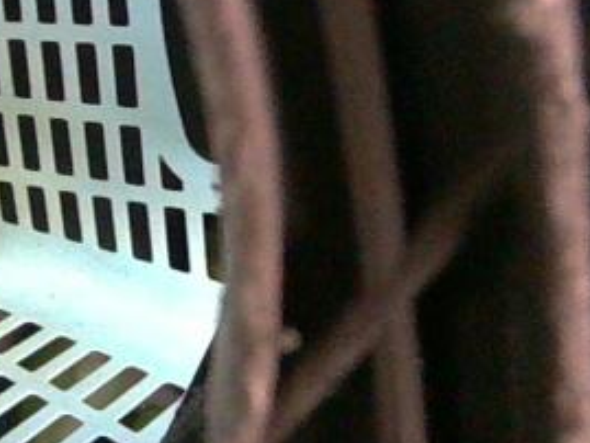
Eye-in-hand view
* **the surface at (x=145, y=66) camera depth (cm):** 26.5
* **depth at the surface at (x=101, y=9) (cm):** 26.3
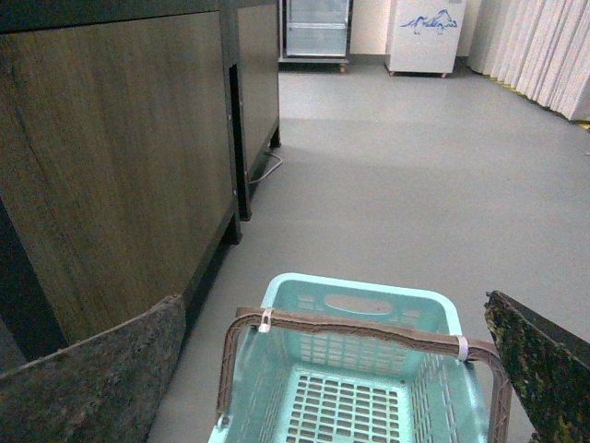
* **the wooden cabinet at (x=121, y=157) camera depth (cm):** 45.3
* **depth at the basket at (x=434, y=310) (cm):** 56.7
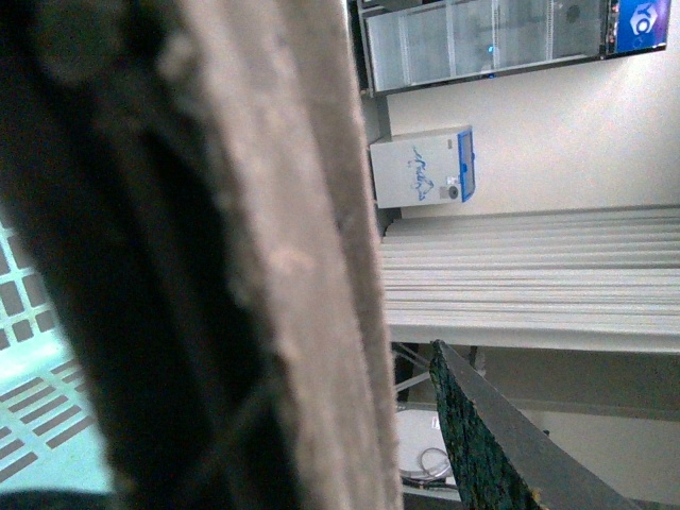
* **the surface at (x=500, y=397) camera depth (cm):** 7.7
* **depth at the surface at (x=448, y=407) (cm):** 8.9
